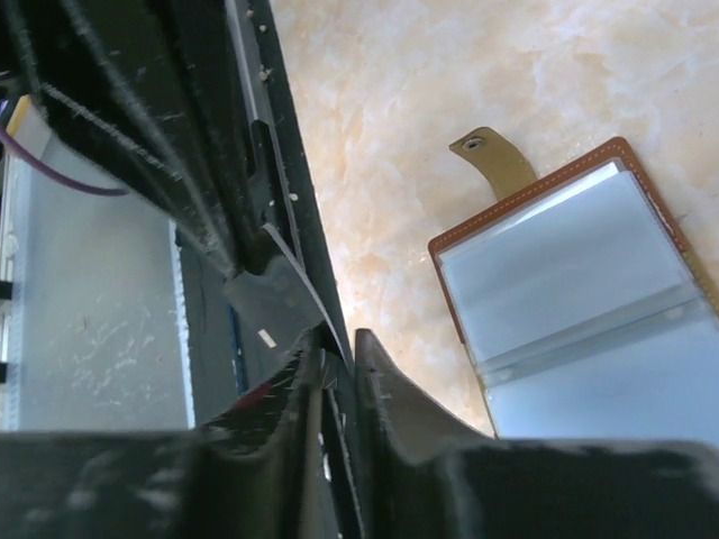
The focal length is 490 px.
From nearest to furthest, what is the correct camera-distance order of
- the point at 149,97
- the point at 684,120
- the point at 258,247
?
the point at 149,97
the point at 258,247
the point at 684,120

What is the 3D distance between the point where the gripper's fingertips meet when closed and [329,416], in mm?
161

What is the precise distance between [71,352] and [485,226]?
1.584 feet

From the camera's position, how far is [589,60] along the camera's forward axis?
0.767 ft

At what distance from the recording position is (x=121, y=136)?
5.63 inches

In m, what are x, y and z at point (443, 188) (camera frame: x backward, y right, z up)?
(-0.271, 0.047, 0.045)

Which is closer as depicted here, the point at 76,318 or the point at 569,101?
the point at 569,101

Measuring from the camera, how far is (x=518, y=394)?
0.213m

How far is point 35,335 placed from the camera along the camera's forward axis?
23.35 inches

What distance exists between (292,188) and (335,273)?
9.0 centimetres

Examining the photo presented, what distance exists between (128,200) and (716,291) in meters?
0.502

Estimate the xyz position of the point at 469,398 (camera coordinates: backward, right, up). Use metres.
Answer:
(-0.238, 0.054, -0.063)

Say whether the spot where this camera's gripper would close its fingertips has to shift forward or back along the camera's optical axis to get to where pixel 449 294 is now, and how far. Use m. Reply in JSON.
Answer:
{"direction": "forward", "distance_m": 0.094}

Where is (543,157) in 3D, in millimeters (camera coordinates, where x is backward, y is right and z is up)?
(-239, 90, 55)

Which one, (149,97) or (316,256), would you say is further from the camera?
(316,256)

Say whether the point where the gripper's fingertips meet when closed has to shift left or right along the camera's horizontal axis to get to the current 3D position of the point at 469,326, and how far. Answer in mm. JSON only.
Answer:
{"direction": "right", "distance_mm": 58}

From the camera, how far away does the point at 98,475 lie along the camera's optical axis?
3.1 cm

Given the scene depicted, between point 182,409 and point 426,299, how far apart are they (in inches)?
8.85

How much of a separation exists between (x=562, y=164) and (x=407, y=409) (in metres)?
0.187

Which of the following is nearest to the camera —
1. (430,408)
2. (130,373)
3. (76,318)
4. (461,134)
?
(430,408)

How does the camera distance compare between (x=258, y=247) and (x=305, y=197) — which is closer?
(x=258, y=247)

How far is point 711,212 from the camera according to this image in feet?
0.628

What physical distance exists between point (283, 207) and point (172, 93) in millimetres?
237

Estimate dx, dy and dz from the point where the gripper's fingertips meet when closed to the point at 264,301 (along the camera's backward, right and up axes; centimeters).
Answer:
(-1.1, -2.5, 1.1)

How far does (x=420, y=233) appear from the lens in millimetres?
275

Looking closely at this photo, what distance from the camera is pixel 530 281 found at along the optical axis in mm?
219

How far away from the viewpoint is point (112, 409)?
439mm
